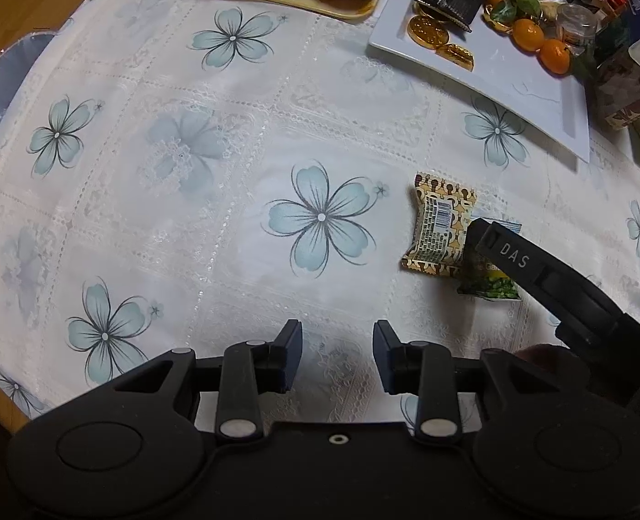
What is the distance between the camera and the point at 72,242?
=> around 8.5 inches
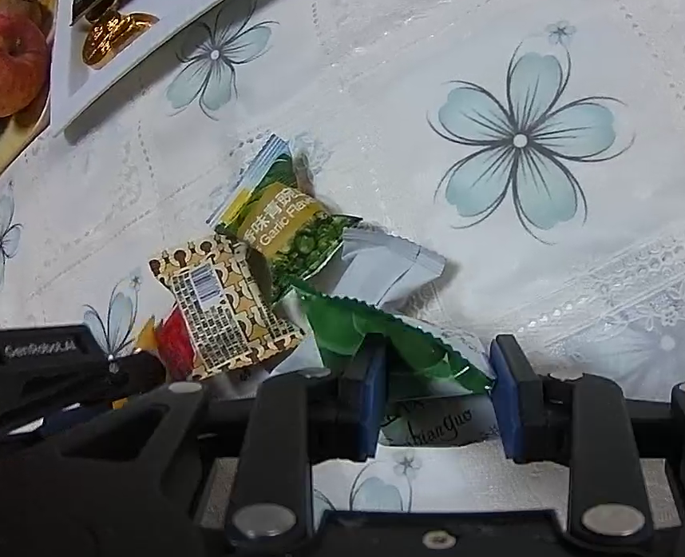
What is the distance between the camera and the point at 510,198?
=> around 8.7 inches
